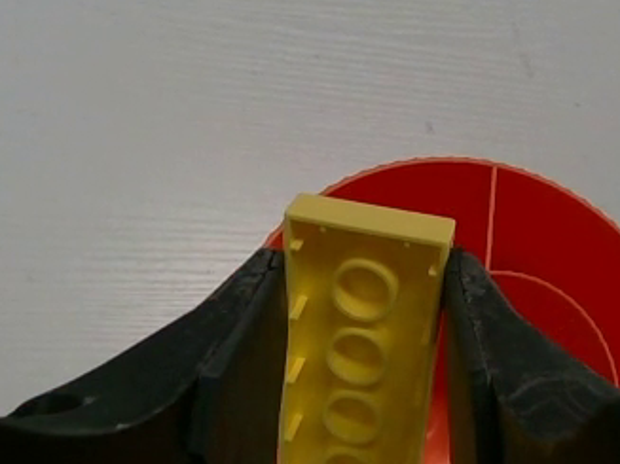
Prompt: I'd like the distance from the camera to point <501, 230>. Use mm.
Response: approximately 237 millimetres

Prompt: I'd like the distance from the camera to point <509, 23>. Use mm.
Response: approximately 366 millimetres

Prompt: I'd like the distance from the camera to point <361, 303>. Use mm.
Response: approximately 144 millimetres

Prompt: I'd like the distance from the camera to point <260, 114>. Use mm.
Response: approximately 334 millimetres

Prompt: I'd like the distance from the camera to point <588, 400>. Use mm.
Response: approximately 74 millimetres

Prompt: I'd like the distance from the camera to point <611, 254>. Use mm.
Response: approximately 237 millimetres

